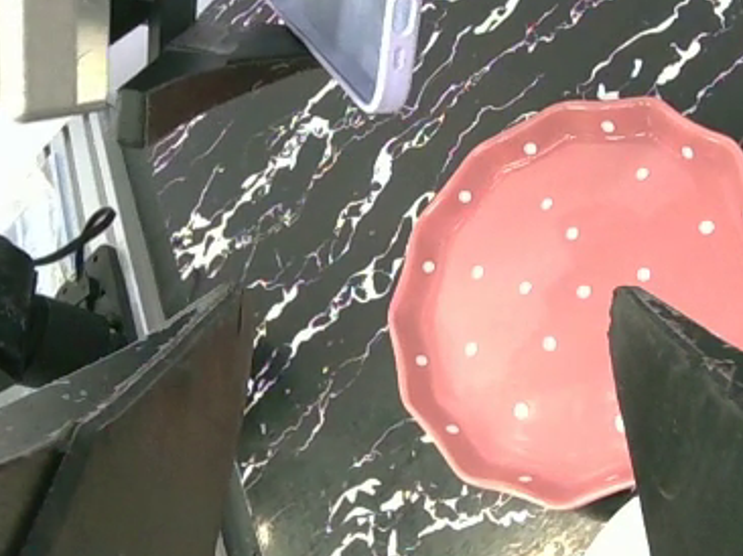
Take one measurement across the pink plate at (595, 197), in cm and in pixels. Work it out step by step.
Physical span: about 19.2 cm
Opposite edges: (428, 434), (736, 145)
Apparent span = sqrt((736 - 428)^2 + (434 - 145)^2) = 422 px
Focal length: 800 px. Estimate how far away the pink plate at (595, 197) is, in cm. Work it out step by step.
Distance = focal length * physical span / apparent span = 800 * 19.2 / 422 = 36.4 cm
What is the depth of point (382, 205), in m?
0.490
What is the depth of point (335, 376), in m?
0.455
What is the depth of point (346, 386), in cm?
44.7
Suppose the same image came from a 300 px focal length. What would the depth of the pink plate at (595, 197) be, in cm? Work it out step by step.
Distance = focal length * physical span / apparent span = 300 * 19.2 / 422 = 13.6 cm
